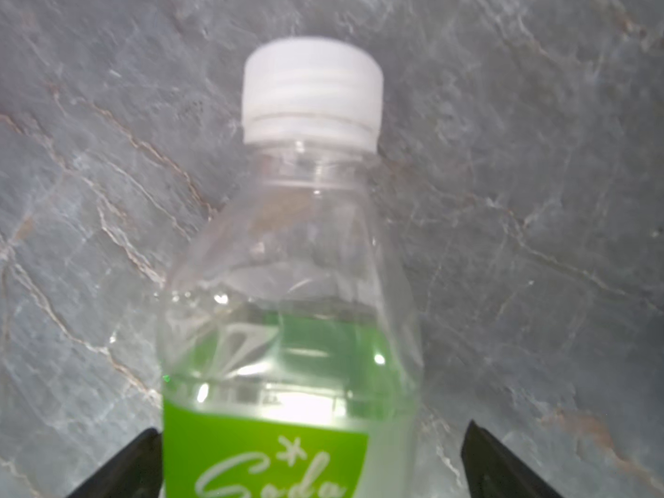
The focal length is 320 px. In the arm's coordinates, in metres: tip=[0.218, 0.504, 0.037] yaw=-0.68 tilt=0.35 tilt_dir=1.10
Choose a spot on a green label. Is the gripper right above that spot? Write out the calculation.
Green label: at (259, 480)
Spot straight below the gripper: (314, 401)
Offset right in the image ≈ -0.007 m
Offset up in the image ≈ 0.018 m (measured in the arm's xy plane; from this camera angle, the point appears below the landing spot)
Image right, in the arm's axes = (cos(yaw), sin(yaw)) = (cos(-0.68), sin(-0.68)) = (0.778, -0.629)
Image up, in the arm's axes = (-sin(yaw), cos(yaw)) = (0.629, 0.778)
Move = offset right · image right + offset up · image up = -0.007 · (0.778, -0.629) + 0.018 · (0.629, 0.778) = (0.006, 0.018) m
New position = tip + move = (0.218, 0.504) + (0.006, 0.018) = (0.224, 0.522) m
Distance to move = √(0.006² + 0.018²) = 0.019 m
Lined up (within 0.02 m)? 0.019 < 0.02, so yes
